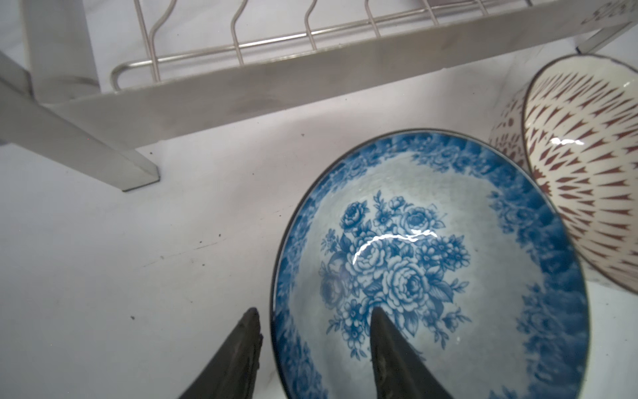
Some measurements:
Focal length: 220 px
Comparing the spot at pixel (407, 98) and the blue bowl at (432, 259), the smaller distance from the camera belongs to the blue bowl at (432, 259).
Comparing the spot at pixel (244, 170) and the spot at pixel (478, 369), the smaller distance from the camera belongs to the spot at pixel (478, 369).
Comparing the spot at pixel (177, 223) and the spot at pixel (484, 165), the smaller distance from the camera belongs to the spot at pixel (484, 165).
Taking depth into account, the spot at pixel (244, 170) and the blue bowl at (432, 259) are 11.9 centimetres apart.
